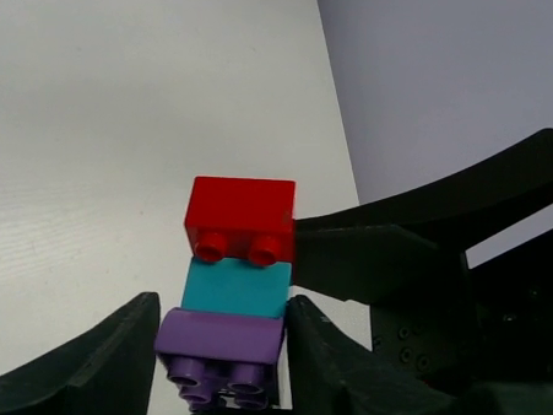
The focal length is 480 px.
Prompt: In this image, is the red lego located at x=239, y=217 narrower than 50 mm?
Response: yep

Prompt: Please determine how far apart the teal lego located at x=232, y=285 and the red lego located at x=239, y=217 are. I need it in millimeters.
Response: Around 20 mm.

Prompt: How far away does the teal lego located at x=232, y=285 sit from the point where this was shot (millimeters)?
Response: Its depth is about 140 mm.

